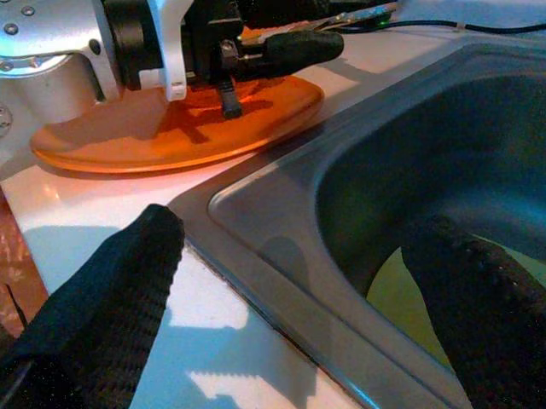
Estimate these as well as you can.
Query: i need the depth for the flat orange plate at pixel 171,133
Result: About 273 mm
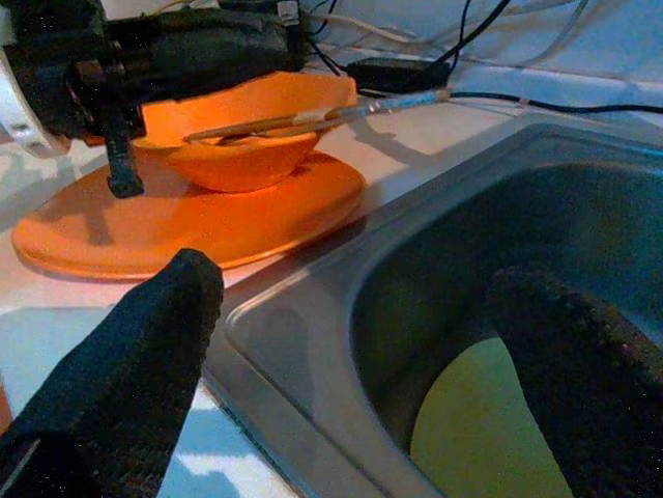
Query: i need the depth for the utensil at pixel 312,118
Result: About 275 mm
